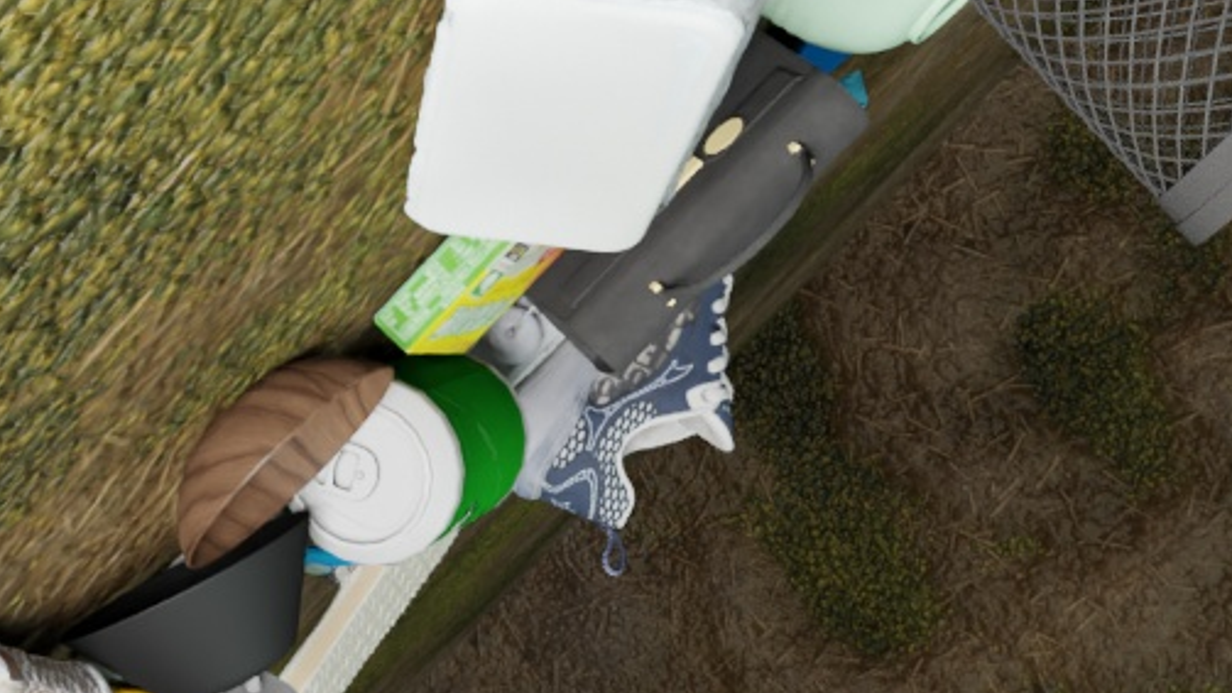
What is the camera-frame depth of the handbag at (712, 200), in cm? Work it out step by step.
Edge pixels: (827, 72), (576, 348)
True size across the line of sight ≈ 17.6 cm
Apparent size = √((827 − 576)² + (348 − 72)²) = 373 px
Focal length ≈ 2250 px
Distance from the camera = focal length × true size / apparent size = 2250 × 17.6 / 373 = 106.2 cm
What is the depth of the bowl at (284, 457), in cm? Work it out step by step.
Edge pixels: (375, 360), (187, 563)
True size across the line of sight ≈ 11.6 cm
Apparent size = √((375 − 187)² + (563 − 360)²) = 277 px
Distance from the camera = focal length × true size / apparent size = 2250 × 11.6 / 277 = 94.2 cm
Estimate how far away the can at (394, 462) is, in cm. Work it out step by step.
Edge pixels: (480, 361), (318, 568)
True size across the line of sight ≈ 12.6 cm
Apparent size = √((480 − 318)² + (568 − 361)²) = 263 px
Distance from the camera = focal length × true size / apparent size = 2250 × 12.6 / 263 = 107.8 cm
